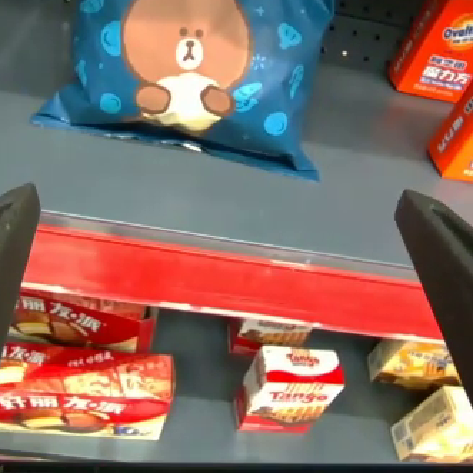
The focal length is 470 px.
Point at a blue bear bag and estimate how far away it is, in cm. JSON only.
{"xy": [200, 29], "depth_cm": 30.9}
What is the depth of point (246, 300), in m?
0.303
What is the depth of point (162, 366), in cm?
55.4
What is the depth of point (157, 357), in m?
0.566
